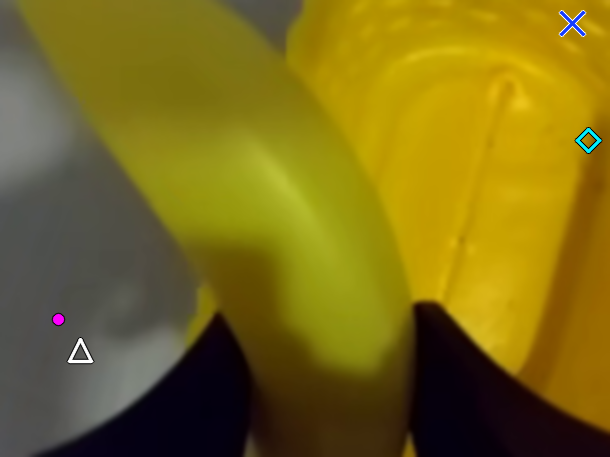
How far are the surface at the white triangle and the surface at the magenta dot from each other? 0.8 inches.
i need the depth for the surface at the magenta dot 12.8 inches.
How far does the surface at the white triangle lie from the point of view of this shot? 12.7 inches.
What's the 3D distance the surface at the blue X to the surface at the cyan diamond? 2.6 inches.
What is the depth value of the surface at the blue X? 10.1 inches.
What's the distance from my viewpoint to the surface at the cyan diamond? 11.7 inches.
